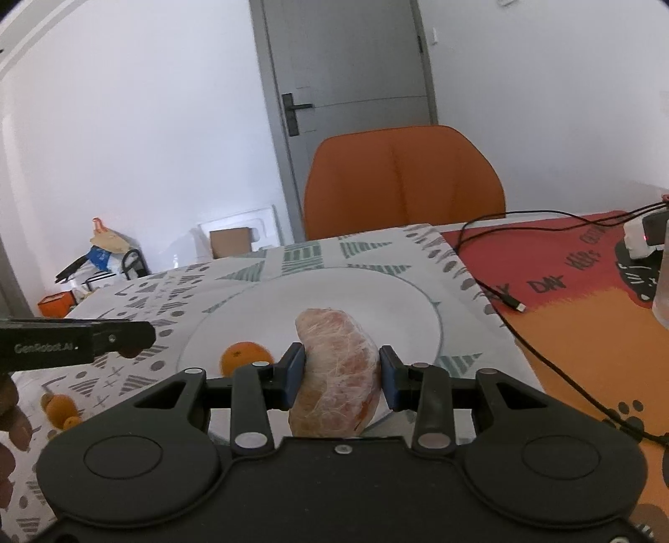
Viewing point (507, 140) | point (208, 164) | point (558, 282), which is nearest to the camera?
point (558, 282)

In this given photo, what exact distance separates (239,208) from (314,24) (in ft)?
3.645

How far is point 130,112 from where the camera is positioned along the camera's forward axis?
4.336 ft

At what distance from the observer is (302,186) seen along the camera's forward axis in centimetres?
161.8

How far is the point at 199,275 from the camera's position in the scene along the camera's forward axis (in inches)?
18.04

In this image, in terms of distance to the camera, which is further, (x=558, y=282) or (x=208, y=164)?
(x=208, y=164)

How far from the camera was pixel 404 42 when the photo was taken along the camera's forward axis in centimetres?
130.0

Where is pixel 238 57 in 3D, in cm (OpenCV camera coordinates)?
(-55.3, -114.9, 128.0)

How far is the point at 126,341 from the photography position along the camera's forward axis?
13.9 cm

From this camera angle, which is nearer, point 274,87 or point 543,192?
point 543,192

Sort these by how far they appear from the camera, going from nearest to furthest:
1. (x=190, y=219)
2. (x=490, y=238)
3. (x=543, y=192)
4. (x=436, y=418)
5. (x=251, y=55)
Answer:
(x=436, y=418) → (x=490, y=238) → (x=543, y=192) → (x=251, y=55) → (x=190, y=219)

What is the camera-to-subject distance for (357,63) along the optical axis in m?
1.347

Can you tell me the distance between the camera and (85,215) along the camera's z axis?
1.536 meters

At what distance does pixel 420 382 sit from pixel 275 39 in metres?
1.750

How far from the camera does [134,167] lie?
4.820 feet

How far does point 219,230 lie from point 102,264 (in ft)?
2.583

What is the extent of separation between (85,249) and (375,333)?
2306mm

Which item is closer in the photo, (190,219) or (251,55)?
(251,55)

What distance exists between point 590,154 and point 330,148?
0.661 m

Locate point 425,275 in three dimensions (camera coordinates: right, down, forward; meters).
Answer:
(0.093, -0.002, 0.348)

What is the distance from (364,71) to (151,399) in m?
1.705

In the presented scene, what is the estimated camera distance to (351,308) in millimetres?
288

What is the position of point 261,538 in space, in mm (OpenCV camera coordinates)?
(-12, 38, 32)
